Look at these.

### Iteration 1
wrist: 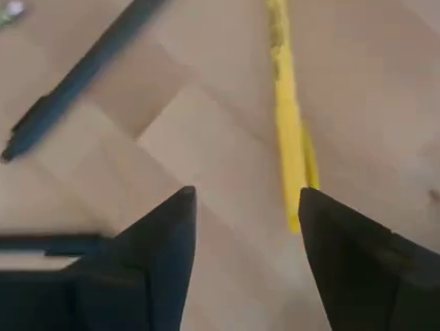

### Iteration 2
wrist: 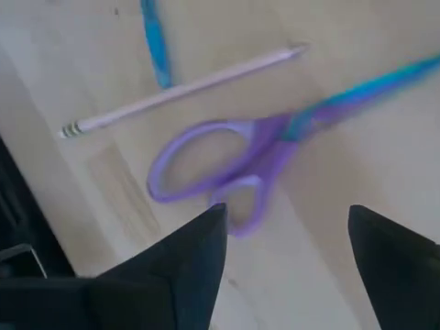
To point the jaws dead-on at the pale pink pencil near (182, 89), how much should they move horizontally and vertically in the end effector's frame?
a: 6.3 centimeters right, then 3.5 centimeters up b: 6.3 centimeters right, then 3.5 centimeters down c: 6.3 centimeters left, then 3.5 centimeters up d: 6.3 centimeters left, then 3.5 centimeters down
c
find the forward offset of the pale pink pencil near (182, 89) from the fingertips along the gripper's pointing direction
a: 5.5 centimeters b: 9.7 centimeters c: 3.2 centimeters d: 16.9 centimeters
b
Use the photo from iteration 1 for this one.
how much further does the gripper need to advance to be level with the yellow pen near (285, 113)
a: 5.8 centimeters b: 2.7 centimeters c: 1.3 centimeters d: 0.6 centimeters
a
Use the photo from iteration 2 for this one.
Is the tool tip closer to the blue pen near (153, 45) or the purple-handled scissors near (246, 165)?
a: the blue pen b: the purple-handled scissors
b
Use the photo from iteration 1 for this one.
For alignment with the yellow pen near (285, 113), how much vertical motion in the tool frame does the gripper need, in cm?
1.4 centimeters up
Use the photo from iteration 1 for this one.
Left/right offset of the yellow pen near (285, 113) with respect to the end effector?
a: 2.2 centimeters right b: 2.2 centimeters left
a
